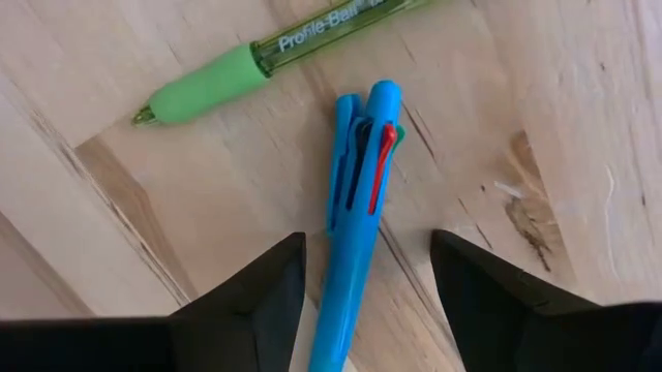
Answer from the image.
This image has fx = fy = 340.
1. For this image, determine the depth of the green pen at column 248, row 64. Use a full sentence.
The green pen at column 248, row 64 is at a depth of 8.9 cm.
2. Roughly how far is the blue pen at column 356, row 196 from the point at column 583, row 163 in the actual scene? Use a full sentence.
The blue pen at column 356, row 196 and the point at column 583, row 163 are 6.7 cm apart.
3. Tell me how far into the scene the blue pen at column 356, row 196 sits, measured from the camera. Use a full sentence.
From the viewpoint of this photo, the blue pen at column 356, row 196 is 9.6 cm away.
4. Which one is farther, camera-wise: the point at column 455, row 180 or the point at column 614, row 328? Use a full sentence.
Of the point at column 455, row 180 and the point at column 614, row 328, the one with the larger depth is the point at column 455, row 180.
5. I'm wondering how far the point at column 247, row 71 is from the green pen at column 248, row 64. Use a full sentence.
The distance of the green pen at column 248, row 64 from the point at column 247, row 71 is about 0.2 cm.
